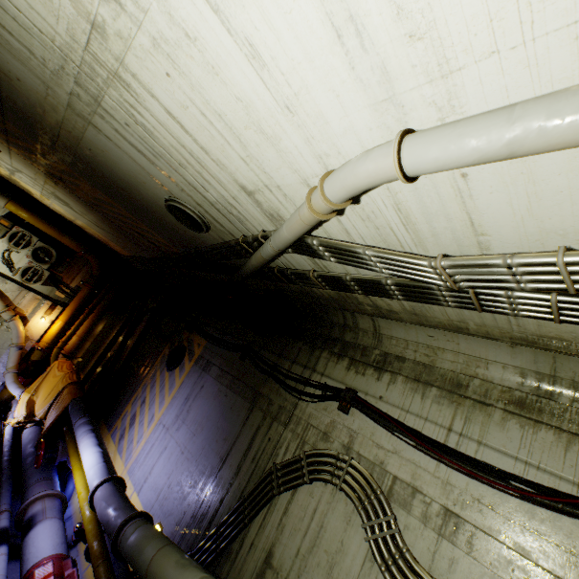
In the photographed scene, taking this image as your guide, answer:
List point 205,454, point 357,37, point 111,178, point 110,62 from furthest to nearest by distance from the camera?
1. point 205,454
2. point 111,178
3. point 110,62
4. point 357,37

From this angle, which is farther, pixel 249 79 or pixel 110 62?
pixel 110 62

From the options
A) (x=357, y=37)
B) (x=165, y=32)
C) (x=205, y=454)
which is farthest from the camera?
(x=205, y=454)

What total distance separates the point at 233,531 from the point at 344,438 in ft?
7.63

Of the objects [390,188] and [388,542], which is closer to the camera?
[390,188]

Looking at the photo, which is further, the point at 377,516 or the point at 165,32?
the point at 377,516

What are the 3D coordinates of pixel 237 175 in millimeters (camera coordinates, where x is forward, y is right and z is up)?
(3348, -572, 1255)

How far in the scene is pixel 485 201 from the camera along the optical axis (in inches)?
83.4

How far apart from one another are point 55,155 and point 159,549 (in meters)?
6.97

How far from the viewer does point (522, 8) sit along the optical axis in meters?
1.24

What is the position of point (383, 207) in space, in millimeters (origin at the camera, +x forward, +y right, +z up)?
(2668, 814, 719)

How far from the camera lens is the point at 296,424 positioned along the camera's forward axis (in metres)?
5.36

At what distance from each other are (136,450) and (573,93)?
963cm

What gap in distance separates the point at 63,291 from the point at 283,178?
1371 cm

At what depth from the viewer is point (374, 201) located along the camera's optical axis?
266 cm

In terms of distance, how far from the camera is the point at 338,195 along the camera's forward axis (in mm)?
2369

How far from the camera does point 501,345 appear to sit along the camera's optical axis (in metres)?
3.79

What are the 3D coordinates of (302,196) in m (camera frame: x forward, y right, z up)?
(3.10, 0.13, 0.95)

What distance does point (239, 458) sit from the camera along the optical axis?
18.7 feet

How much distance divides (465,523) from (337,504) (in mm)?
1589

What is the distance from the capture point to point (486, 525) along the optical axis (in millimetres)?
3279

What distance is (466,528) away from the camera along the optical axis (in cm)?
336

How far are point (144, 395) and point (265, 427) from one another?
16.9 feet
